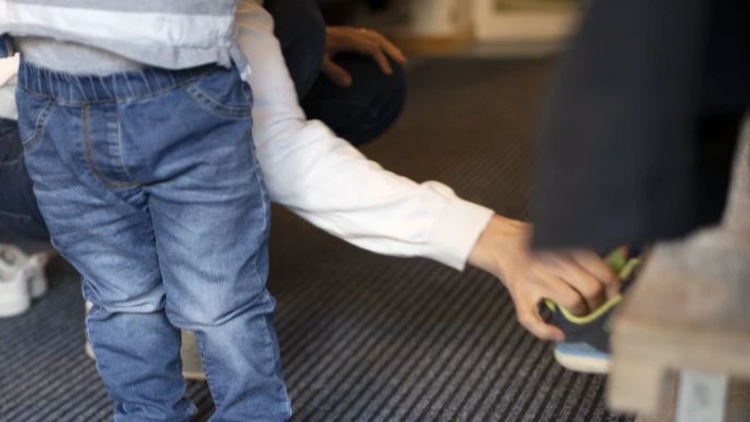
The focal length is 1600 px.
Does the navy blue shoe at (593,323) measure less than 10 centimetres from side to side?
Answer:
yes
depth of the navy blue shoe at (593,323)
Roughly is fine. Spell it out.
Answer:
one hundred forty-one centimetres
